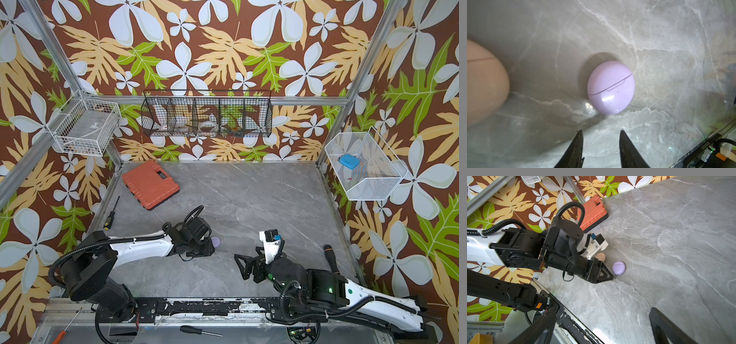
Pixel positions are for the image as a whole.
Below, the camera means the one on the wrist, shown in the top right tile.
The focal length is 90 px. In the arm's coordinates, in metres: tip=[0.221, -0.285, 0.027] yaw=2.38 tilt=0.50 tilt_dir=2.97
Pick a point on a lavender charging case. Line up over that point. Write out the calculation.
Lavender charging case: at (610, 87)
Going straight down, the gripper lands at: (595, 126)
Error right in the image ≈ 0.006 m
Error up in the image ≈ 0.049 m
Image right, in the arm's axes = (cos(yaw), sin(yaw)) = (cos(2.38), sin(2.38)) = (-0.724, 0.690)
Image up, in the arm's axes = (-sin(yaw), cos(yaw)) = (-0.690, -0.724)
Move = error right · image right + error up · image up = 0.006 · (-0.724, 0.690) + 0.049 · (-0.690, -0.724) = (-0.038, -0.031) m
New position = tip + move = (0.221, -0.285) + (-0.038, -0.031) = (0.183, -0.316) m
Distance to move = √((-0.038)² + (-0.031)²) = 0.049 m
Lined up to begin with (within 0.02 m)? 0.049 ≥ 0.02, so no
